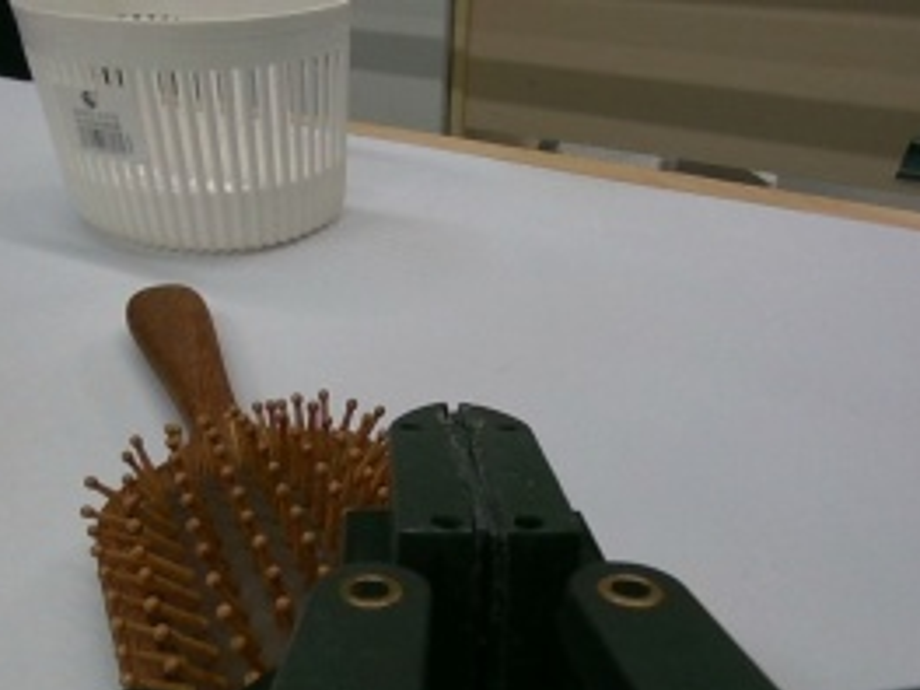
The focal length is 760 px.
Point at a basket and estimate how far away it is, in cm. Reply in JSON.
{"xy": [187, 120], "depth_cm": 31.6}
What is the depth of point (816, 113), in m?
1.257
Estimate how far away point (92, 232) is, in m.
0.381
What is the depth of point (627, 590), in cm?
7.1
